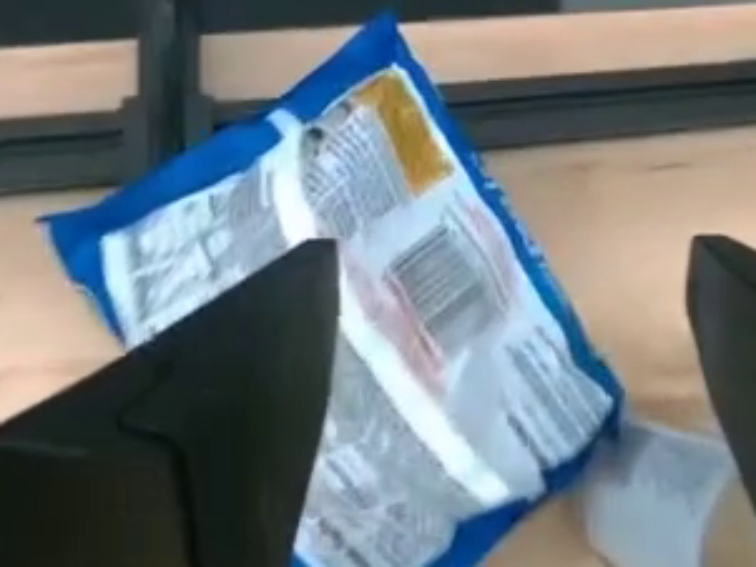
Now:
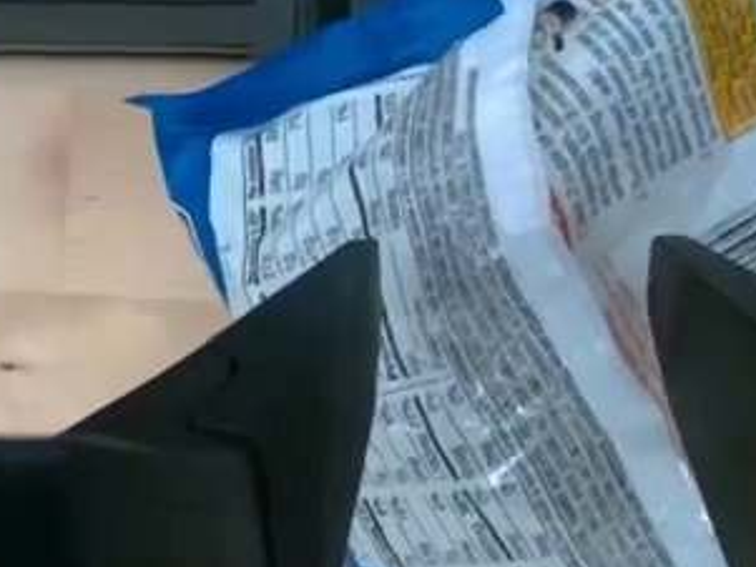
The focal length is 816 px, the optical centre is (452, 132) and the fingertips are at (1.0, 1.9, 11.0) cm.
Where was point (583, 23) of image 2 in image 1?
[328, 139]
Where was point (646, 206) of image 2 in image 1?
[373, 238]
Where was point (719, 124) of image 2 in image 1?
[409, 187]
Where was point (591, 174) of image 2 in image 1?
[340, 222]
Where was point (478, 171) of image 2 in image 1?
[280, 228]
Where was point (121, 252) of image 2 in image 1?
[26, 332]
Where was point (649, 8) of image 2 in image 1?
[363, 127]
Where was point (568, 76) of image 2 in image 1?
[322, 169]
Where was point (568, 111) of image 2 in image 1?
[324, 189]
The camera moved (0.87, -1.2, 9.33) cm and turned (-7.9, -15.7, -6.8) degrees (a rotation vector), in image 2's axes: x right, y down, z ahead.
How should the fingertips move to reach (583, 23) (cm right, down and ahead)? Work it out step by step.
Match in image 1: (328, 139)
Lens distortion: small, but the shift is too small to rely on once the turn is undone
Depth by eye: about 12.5 cm
Right of the camera = (x - centre x) * depth / focal length = (583 - 452) * 12.5 / 816 = 2.0 cm
Down from the camera = (y - centre y) * depth / focal length = (23 - 132) * 12.5 / 816 = -1.7 cm
From the fingertips = (right, down, depth) - fingertips = (2.0, -1.7, 12.5) - (1.0, 1.9, 11.0) = (1.0, -3.6, 1.5) cm
Between the fingers? no
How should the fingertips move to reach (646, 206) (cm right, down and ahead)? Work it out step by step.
Match in image 1: (373, 238)
Lens distortion: small
Without the rotation = (373, 238) rotated by (7.9, 15.7, 6.8) degrees = (593, 128)
Disparity in y = 128 - 206 = -78 px
Pixels from centre = 128 - 132 = -4 px
Depth = (focal length * move down - pixels from centre * move ahead) / disparity = (816 * (-1.2) - (-4) * 9.33) / (-78) = (-979.2 - (-37.32)) / (-78) = -941.88 / (-78) = 12.1 cm
Right of the camera = (x - centre x) * depth / focal length = (646 - 452) * 12.1 / 816 = 2.9 cm
Down from the camera = (y - centre y) * depth / focal length = (206 - 132) * 12.1 / 816 = 1.1 cm
From the fingertips = (right, down, depth) - fingertips = (2.9, 1.1, 12.1) - (1.0, 1.9, 11.0) = (1.9, -0.8, 1.1) cm
Between the fingers? maybe
